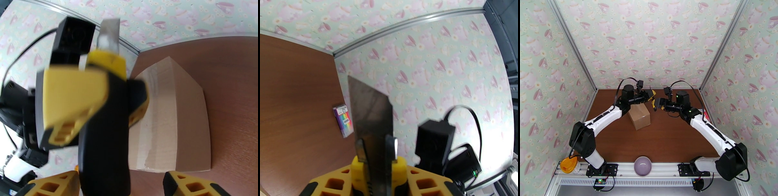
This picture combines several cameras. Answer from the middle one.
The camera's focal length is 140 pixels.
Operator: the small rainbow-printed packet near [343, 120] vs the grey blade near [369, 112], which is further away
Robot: small rainbow-printed packet
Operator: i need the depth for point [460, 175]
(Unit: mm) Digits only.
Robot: 176
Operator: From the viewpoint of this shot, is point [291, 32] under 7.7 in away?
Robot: No
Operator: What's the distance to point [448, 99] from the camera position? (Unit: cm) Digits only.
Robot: 60.0
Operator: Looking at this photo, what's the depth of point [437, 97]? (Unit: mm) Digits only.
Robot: 614
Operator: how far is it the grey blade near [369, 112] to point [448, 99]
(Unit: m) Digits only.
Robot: 0.629
